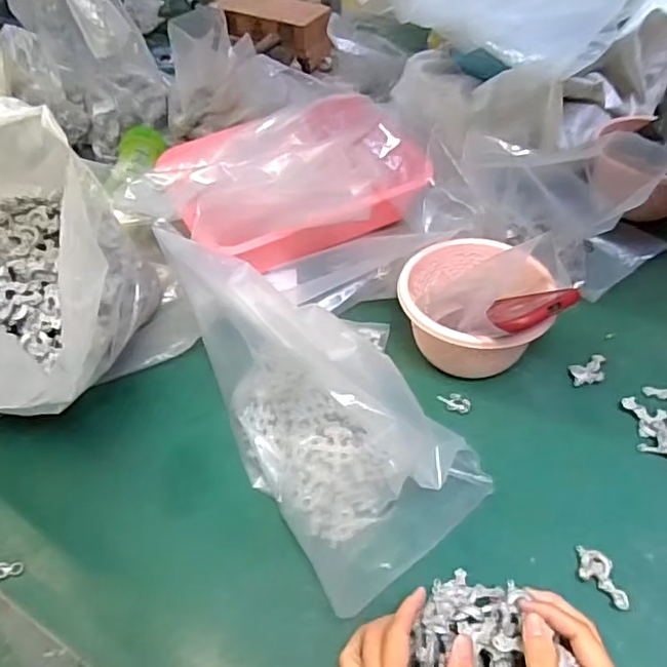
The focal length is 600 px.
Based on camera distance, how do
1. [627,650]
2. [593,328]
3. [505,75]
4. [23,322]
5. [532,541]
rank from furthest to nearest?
[505,75], [593,328], [23,322], [532,541], [627,650]

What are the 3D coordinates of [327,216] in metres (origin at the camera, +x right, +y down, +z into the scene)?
(-0.007, -0.139, 0.716)

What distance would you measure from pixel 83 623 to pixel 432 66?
80.1cm

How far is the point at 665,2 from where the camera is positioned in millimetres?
805

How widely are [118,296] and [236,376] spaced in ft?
0.457

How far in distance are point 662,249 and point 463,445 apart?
40.2cm

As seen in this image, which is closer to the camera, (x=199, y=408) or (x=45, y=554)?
(x=45, y=554)

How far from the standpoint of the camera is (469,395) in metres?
0.604

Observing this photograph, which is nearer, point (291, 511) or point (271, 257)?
point (291, 511)

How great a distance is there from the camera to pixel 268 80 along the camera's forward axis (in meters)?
0.878

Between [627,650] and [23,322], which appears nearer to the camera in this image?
[627,650]

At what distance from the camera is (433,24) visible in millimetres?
775

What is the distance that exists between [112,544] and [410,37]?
1.204 metres

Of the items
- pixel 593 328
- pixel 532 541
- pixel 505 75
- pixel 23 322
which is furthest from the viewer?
pixel 505 75

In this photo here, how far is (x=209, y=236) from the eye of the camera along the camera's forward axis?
2.119 feet

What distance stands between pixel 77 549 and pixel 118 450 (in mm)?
98

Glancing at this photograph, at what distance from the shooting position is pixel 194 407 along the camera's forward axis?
0.603m

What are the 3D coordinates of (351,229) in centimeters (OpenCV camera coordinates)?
(2.2, -12.6, 73.0)

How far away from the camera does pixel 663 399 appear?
58.9cm

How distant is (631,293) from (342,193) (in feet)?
1.176

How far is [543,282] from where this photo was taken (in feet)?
1.982

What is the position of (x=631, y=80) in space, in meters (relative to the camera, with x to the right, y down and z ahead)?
(0.423, -0.359, 0.857)

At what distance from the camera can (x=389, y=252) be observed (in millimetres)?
737
